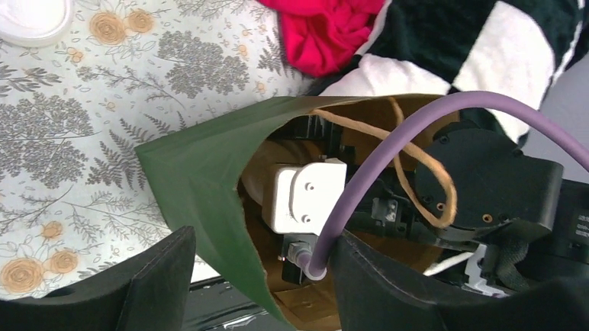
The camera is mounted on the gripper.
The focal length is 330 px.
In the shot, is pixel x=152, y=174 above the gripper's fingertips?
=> Yes.
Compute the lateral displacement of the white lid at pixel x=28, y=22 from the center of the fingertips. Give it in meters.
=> Just about 0.249 meters to the left.
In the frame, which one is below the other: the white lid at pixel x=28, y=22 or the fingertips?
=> The fingertips appear below the white lid at pixel x=28, y=22 in the frame.
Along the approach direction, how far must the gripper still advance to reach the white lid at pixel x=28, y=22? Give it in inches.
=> About 10.6 inches, forward only.
